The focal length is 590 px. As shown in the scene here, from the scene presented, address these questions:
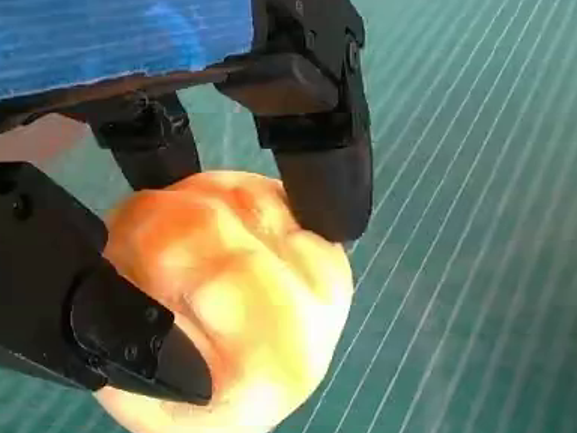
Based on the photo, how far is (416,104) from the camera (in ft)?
1.04

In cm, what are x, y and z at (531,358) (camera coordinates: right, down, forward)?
(9.0, 5.2, 23.0)

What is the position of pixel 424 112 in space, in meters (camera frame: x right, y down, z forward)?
(0.072, -0.056, 0.315)

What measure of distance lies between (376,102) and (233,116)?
7.8cm

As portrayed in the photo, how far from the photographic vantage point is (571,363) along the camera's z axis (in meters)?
0.23

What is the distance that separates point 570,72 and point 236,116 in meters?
0.19

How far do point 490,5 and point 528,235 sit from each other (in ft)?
0.60

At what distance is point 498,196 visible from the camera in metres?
0.28

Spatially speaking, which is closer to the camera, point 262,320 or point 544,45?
point 262,320

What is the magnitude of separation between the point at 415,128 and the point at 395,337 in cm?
11.9

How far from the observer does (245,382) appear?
0.13 m

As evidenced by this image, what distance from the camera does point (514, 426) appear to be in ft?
0.71

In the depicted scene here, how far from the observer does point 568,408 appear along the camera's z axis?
21.9 cm

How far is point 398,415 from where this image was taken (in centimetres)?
21.8

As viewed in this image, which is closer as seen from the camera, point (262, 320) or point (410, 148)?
point (262, 320)

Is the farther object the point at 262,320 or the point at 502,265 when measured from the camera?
the point at 502,265

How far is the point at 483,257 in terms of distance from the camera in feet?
0.85

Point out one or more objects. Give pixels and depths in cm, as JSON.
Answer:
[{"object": "bun", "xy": [226, 313], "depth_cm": 12.9}]
